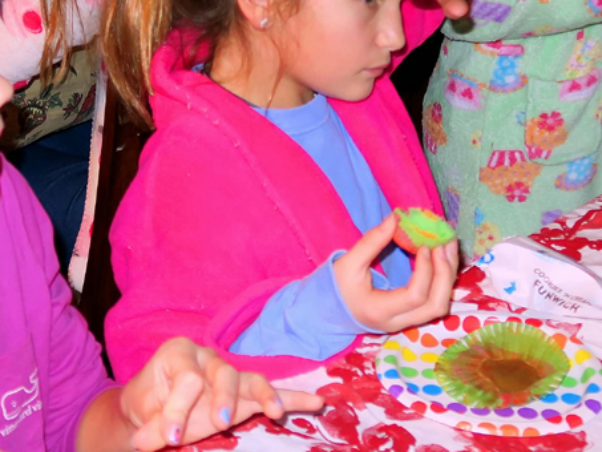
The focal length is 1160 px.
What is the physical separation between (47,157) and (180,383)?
4.41ft

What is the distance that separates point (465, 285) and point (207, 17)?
0.45m

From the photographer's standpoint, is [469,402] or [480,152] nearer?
[469,402]

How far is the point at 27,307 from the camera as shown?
1210 mm

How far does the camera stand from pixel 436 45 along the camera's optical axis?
9.82 feet

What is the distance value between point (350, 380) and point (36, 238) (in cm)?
37

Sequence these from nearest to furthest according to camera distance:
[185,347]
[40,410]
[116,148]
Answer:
[185,347] → [40,410] → [116,148]

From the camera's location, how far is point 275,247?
1.33 m

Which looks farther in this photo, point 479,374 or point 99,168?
point 99,168

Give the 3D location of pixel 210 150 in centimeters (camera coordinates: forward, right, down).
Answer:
(132, -10, -9)

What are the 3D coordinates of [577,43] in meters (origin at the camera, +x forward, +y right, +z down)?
(1.68, 0.40, -0.26)

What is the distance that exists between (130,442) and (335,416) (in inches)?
8.4

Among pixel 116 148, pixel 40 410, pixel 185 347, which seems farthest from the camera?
pixel 116 148

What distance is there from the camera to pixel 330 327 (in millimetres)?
1124

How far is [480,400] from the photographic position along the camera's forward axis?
3.52 feet

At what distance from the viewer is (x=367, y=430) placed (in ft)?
3.43

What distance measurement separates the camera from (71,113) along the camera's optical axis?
2.07m

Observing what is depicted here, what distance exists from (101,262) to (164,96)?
16.3 inches

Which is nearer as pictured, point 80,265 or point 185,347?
point 185,347

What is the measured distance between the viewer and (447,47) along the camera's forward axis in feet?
5.78

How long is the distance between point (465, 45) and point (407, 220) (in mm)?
687

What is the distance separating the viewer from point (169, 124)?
4.38 feet

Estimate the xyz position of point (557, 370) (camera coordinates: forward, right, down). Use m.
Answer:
(1.12, 0.24, 0.13)
